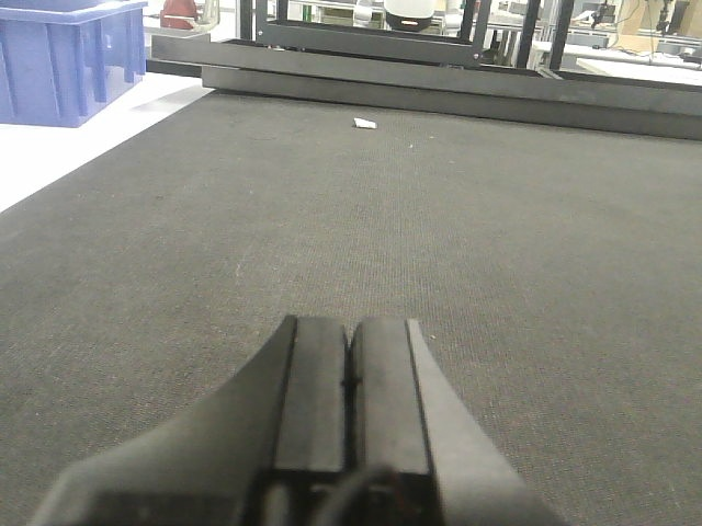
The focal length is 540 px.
When you look at this picture and think about how far things are from the camera, which would you say is nearer, the surface at (x=284, y=283) or the surface at (x=396, y=163)? The surface at (x=284, y=283).
How far from the camera would you say the surface at (x=274, y=57) is? 97.2 cm.
How far away does the blue crate @ (x=66, y=60) sit from the point where this was shot? 75.4 cm.
